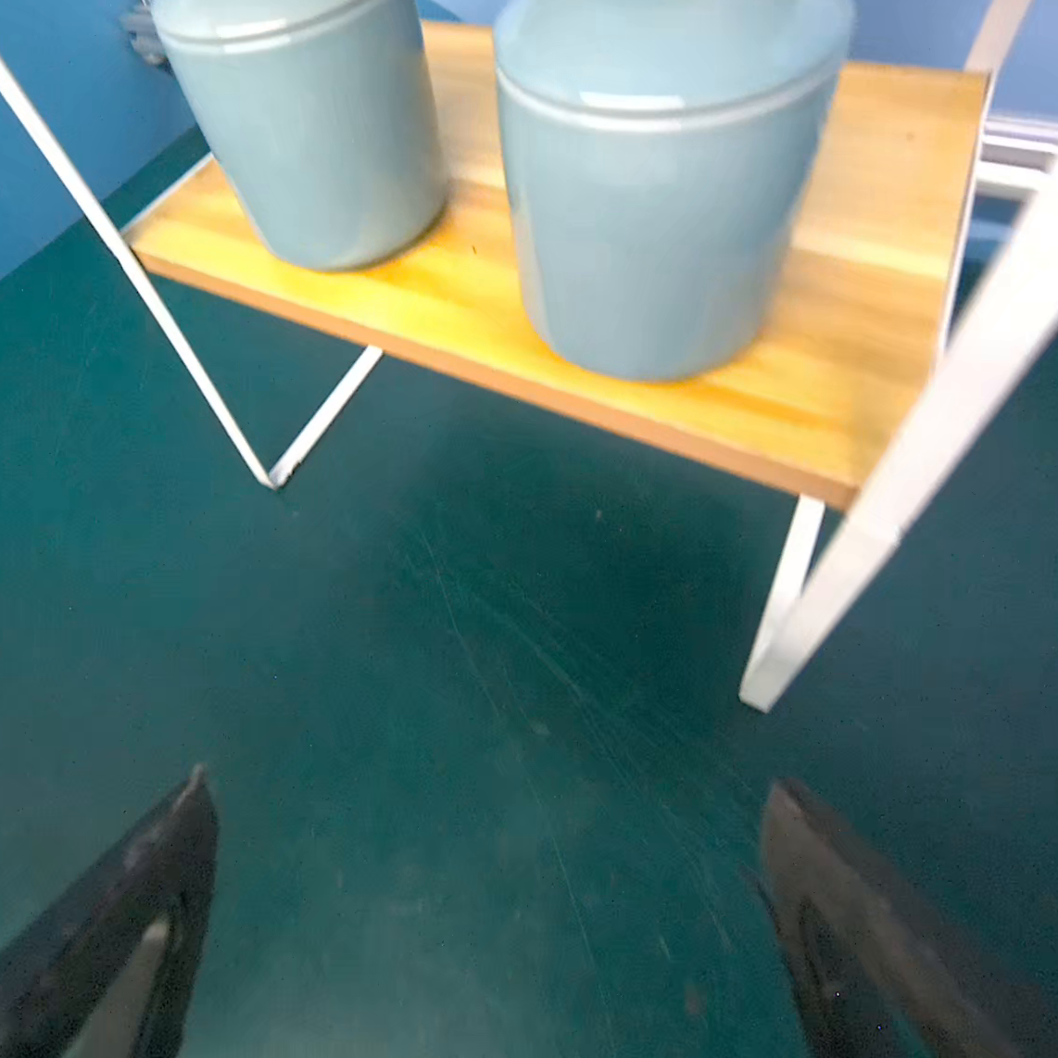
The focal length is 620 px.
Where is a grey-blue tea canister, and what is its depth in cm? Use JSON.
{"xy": [672, 56], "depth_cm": 12.5}
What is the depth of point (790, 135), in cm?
13.2
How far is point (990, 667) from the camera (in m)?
0.277
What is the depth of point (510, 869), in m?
0.260
